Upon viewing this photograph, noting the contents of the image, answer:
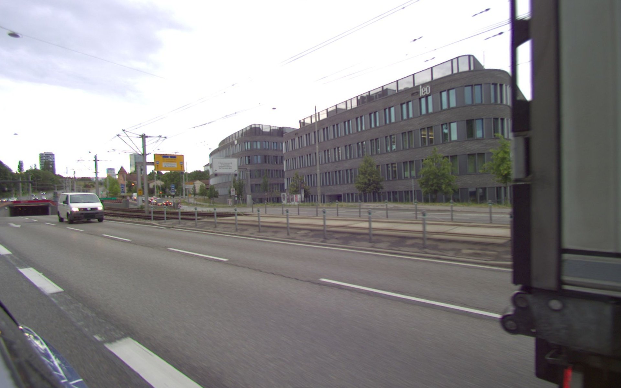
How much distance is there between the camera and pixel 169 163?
49012 millimetres

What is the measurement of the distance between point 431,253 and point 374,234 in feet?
10.6

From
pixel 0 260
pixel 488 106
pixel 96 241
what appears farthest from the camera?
pixel 96 241

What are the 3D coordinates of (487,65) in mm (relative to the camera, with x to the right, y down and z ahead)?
(572, -391, 1017)

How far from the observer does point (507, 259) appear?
6949 millimetres

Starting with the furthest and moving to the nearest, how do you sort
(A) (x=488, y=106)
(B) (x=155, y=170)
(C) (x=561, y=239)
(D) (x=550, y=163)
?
(B) (x=155, y=170) → (D) (x=550, y=163) → (C) (x=561, y=239) → (A) (x=488, y=106)

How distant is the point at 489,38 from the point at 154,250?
10697 mm

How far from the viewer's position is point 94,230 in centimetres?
1702

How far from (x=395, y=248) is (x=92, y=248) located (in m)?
9.54

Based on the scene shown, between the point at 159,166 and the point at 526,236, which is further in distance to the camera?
the point at 159,166

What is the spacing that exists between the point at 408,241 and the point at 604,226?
10.2 m

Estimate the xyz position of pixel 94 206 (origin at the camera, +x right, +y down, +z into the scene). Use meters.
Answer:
(-14.53, 0.90, 22.22)

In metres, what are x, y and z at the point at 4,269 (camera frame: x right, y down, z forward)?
(-6.82, 1.69, 7.30)

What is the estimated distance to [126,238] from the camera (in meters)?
13.4

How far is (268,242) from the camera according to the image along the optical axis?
445 inches

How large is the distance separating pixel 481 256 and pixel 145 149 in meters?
31.5

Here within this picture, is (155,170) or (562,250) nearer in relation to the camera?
(562,250)

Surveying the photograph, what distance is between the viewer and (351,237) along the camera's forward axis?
10.7 m

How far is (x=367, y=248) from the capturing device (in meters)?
9.07

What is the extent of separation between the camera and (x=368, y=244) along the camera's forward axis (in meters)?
9.57

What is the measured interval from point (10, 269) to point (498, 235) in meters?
12.9

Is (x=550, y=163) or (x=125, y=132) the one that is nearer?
(x=125, y=132)

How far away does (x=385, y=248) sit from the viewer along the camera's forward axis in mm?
8897
